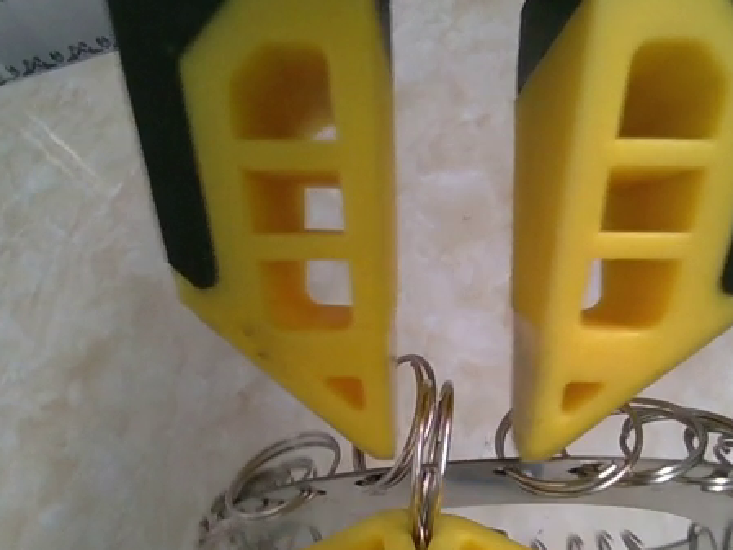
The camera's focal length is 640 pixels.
Between the point at x=178, y=420 and the point at x=537, y=405, the lens is nearest to the point at x=537, y=405.
The distance between the lens and the point at x=248, y=84 is 72mm.
The distance separating the point at x=248, y=84 and the point at x=178, y=420 is roughly 365mm.
Comparing the point at x=668, y=31 with the point at x=689, y=400, the object at greater depth is the point at x=689, y=400.
The photo places the point at x=562, y=294 at a depth of 74mm.
Relative to the camera, the point at x=546, y=382 sits at a depth of 80mm.
A straight line from the point at x=689, y=400 to the point at x=546, y=382 would be 271mm long.
